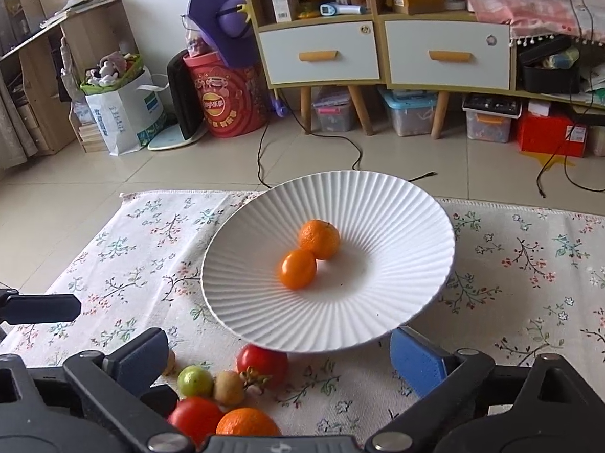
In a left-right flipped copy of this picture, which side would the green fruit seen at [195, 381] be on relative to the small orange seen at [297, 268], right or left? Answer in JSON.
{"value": "right"}
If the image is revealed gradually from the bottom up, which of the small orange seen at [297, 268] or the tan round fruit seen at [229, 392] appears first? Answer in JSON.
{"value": "the tan round fruit"}
